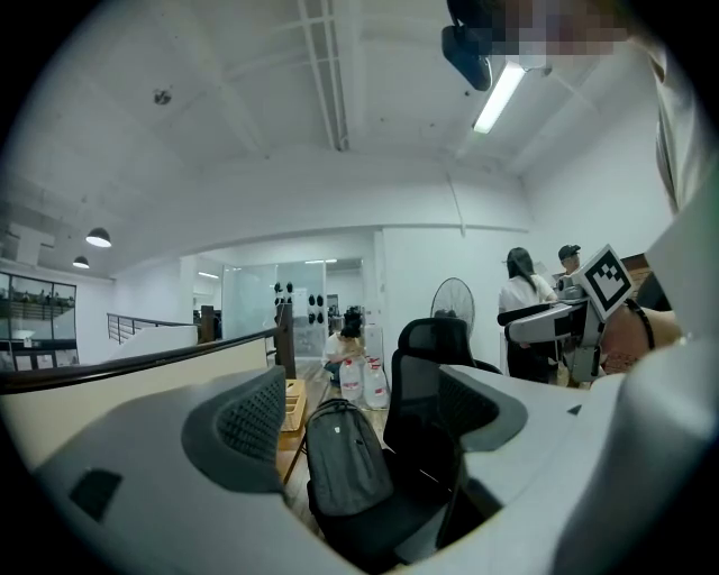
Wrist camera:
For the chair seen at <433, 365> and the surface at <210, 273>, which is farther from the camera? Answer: the surface at <210, 273>
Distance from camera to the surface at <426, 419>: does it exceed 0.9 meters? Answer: no
